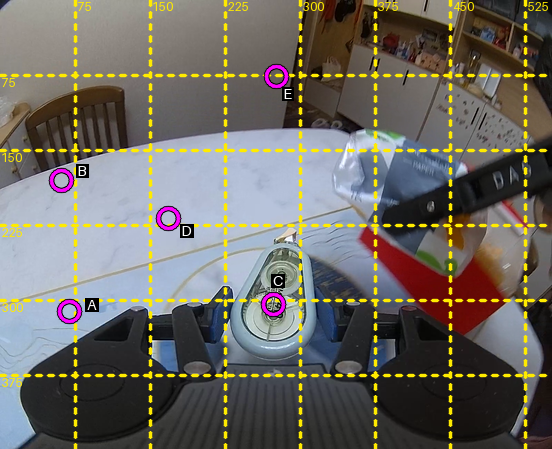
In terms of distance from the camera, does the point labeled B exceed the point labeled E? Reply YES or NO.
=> NO
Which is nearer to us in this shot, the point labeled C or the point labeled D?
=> It's the point labeled C.
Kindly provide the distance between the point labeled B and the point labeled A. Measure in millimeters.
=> Estimated: 289 mm.
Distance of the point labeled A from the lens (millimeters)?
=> That's 214 mm.
